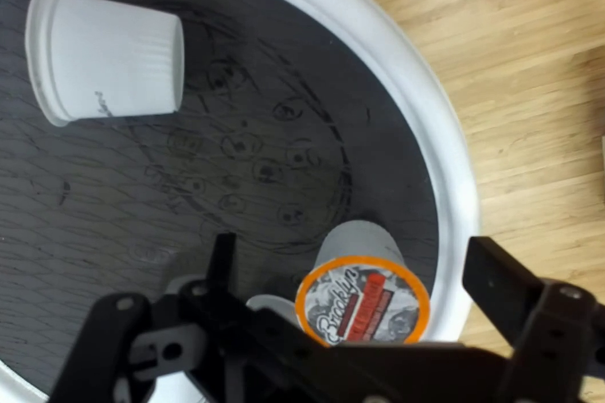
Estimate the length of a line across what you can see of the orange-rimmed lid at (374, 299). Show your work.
Actual size ≈ 5.0 cm
Edges: (295, 302), (428, 297)
Size in the image = √((428 - 295)² + (302 - 297)²) = 133 px
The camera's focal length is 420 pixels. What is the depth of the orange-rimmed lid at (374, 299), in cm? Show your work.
Distance from the camera = focal length · actual size / size in the image = 420 · 5.0 / 133 = 15.8 cm
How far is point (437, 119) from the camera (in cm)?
16.3
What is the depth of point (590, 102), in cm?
32.2
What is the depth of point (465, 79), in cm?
32.6
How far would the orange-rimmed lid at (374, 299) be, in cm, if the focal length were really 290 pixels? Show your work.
Distance from the camera = focal length · actual size / size in the image = 290 · 5.0 / 133 = 10.9 cm
